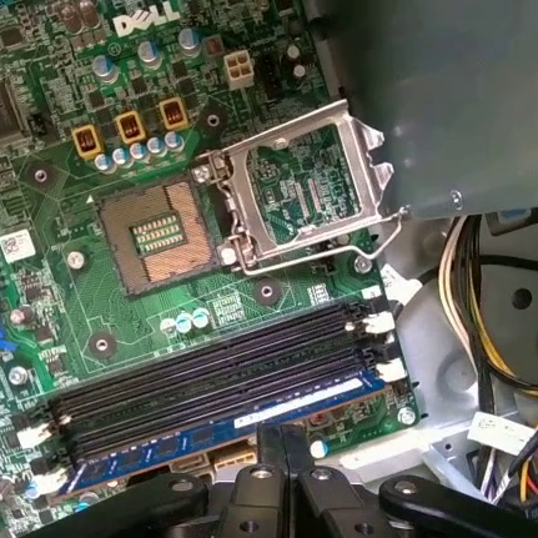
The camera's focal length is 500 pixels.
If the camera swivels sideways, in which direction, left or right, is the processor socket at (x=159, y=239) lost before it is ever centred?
right
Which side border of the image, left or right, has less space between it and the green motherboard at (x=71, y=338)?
left
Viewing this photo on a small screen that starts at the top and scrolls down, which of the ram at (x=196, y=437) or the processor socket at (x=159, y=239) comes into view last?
the ram
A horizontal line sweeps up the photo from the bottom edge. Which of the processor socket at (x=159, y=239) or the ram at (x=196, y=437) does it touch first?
the ram
